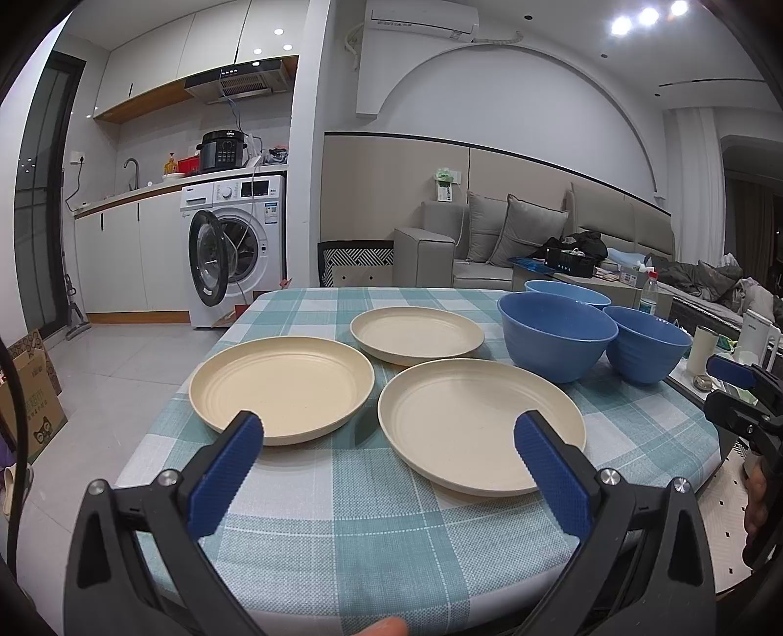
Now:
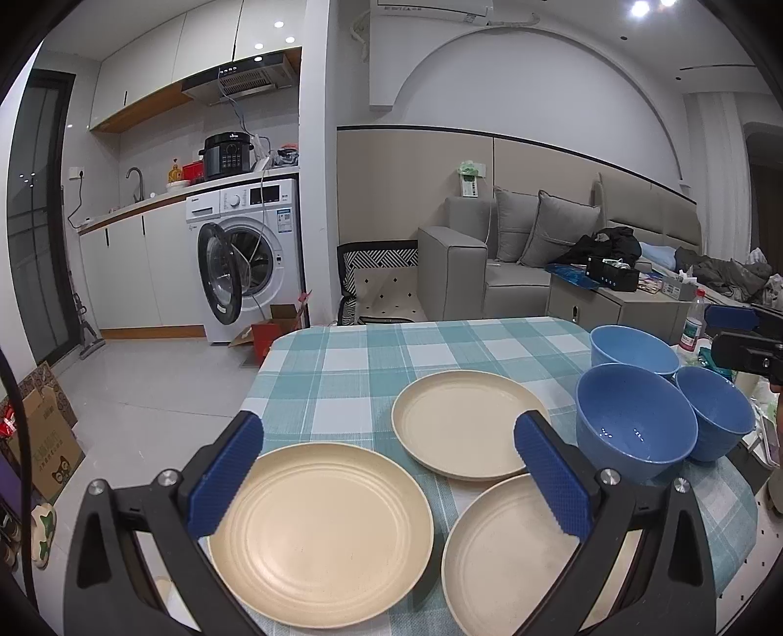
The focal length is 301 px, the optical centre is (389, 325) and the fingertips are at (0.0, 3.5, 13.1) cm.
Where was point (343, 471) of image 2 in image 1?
[307, 357]
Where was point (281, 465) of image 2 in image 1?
[255, 353]
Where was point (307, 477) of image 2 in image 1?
[276, 361]
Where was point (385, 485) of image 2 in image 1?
[340, 364]
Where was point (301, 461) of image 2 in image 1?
[273, 351]
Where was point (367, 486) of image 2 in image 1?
[325, 365]
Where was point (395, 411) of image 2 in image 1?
[354, 323]
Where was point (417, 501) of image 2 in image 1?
[363, 367]
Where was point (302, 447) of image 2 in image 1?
[273, 340]
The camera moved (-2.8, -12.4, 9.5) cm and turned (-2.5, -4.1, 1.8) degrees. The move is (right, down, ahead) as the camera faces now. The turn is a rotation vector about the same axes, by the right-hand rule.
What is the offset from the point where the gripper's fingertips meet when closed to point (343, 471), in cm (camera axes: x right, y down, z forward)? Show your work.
Same point in image 1: (307, 357)
Lens distortion: too large to triangulate
Depth ≈ 28.3 cm
Right of the camera ≈ -4.8 cm
Down from the camera ≈ 15.1 cm
Offset = (right, down, depth) − fingertips = (-4.8, 15.1, 28.3) − (0.0, 3.5, 13.1) = (-4.8, 11.6, 15.2) cm
Between the fingers? no
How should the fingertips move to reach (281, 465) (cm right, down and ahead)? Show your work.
Same point in image 1: (255, 353)
Lens distortion: too large to triangulate
Depth ≈ 27.8 cm
Right of the camera ≈ -11.4 cm
Down from the camera ≈ 14.7 cm
Offset = (right, down, depth) − fingertips = (-11.4, 14.7, 27.8) − (0.0, 3.5, 13.1) = (-11.4, 11.2, 14.7) cm
Between the fingers? no
